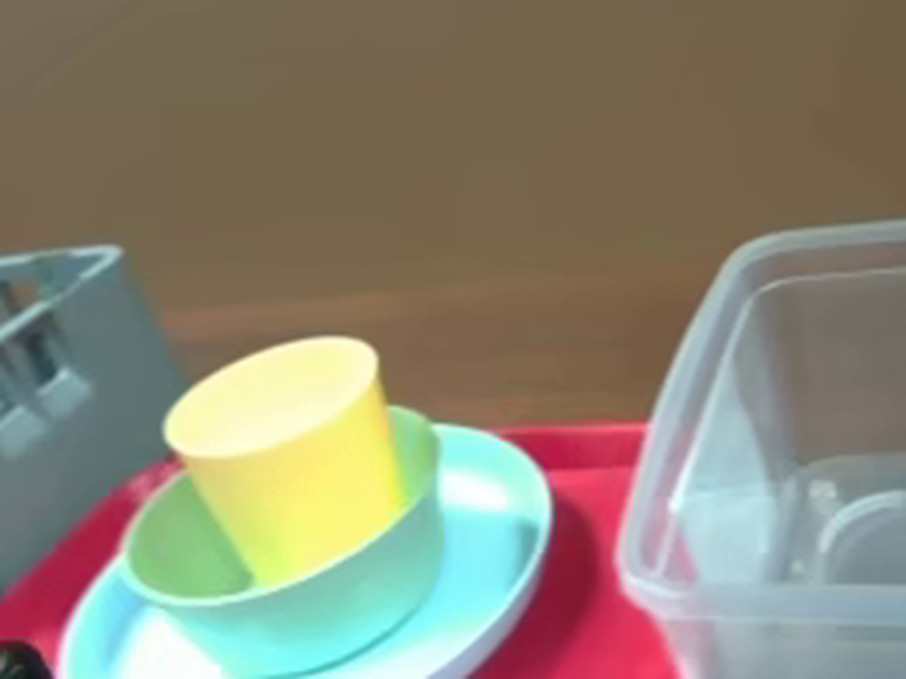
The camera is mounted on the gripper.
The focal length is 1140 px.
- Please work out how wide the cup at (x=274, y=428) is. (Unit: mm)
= 67
